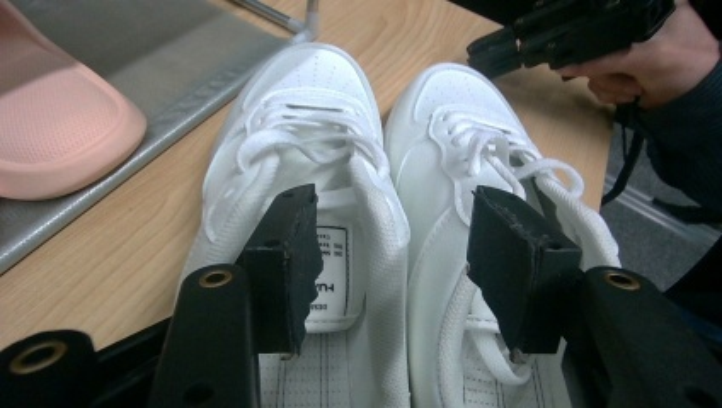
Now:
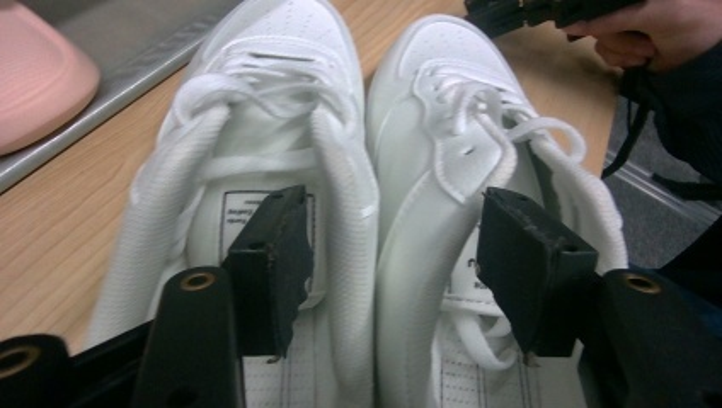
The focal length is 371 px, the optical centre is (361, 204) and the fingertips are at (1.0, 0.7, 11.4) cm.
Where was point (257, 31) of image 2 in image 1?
[290, 83]
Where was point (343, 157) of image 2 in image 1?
[382, 199]
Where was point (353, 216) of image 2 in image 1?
[391, 248]
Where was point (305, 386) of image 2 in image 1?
[342, 401]
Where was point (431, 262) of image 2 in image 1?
[456, 286]
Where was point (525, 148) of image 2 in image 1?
[531, 185]
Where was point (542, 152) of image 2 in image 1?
[546, 188]
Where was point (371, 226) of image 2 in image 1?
[404, 255]
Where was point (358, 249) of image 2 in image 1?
[394, 275]
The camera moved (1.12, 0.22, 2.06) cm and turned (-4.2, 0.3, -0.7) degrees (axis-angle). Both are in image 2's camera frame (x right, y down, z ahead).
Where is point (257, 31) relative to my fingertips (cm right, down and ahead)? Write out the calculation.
Match in image 1: (290, 83)
Lens distortion: small
With the camera's turn undone = (290, 83) rotated by (4.2, -0.3, 0.7) degrees = (288, 51)
Parallax in x = 288 - 257 = 31 px
Pixels from centre = 288 - 361 = -73 px
Depth = (focal length * move right - pixels from centre * move ahead) / parallax = (371 * 1.12 - (-73) * 2.06) / 31 = (415.52 - (-150.38)) / 31 = 565.9 / 31 = 18.3 cm
Right of the camera = (x - centre x) * depth / focal length = (257 - 361) * 18.3 / 371 = -5.1 cm
Down from the camera = (y - centre y) * depth / focal length = (31 - 204) * 18.3 / 371 = -8.5 cm
Offset = (right, down, depth) - fingertips = (-5.1, -8.5, 18.3) - (1.0, 0.7, 11.4) = (-6.1, -9.2, 6.9) cm
Between the fingers? no
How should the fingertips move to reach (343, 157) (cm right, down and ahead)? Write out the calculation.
Match in image 1: (382, 199)
Lens distortion: small
With the camera's turn undone = (382, 199) rotated by (4.2, -0.3, 0.7) degrees = (380, 172)
Parallax in x = 380 - 343 = 37 px
Pixels from centre = 380 - 361 = 19 px
Depth = (focal length * move right - pixels from centre * move ahead) / parallax = (371 * 1.12 - 19 * 2.06) / 37 = (415.52 - 39.14) / 37 = 376.38 / 37 = 10.2 cm
Right of the camera = (x - centre x) * depth / focal length = (343 - 361) * 10.2 / 371 = -0.5 cm
Down from the camera = (y - centre y) * depth / focal length = (157 - 204) * 10.2 / 371 = -1.3 cm
Offset = (right, down, depth) - fingertips = (-0.5, -1.3, 10.2) - (1.0, 0.7, 11.4) = (-1.5, -2.0, -1.2) cm
Between the fingers? no
